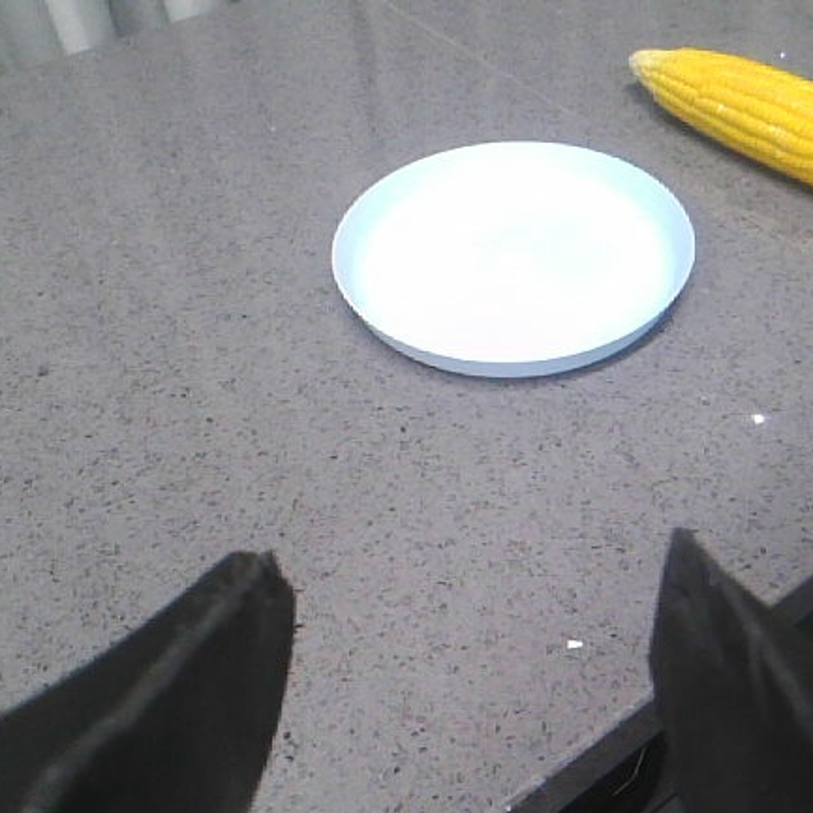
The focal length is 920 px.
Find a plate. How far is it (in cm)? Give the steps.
Position in the image: (515, 258)
Endpoints: (333, 260), (691, 260)
Size in pixels = 691 - 333 = 358 px
Real size ≈ 17.8 cm
Distance from the camera = focal length × real size / size in pixels = 920 × 17.8 / 358 = 45.7 cm
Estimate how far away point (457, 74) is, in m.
0.634
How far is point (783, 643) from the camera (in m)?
0.092
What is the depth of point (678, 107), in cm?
55.6
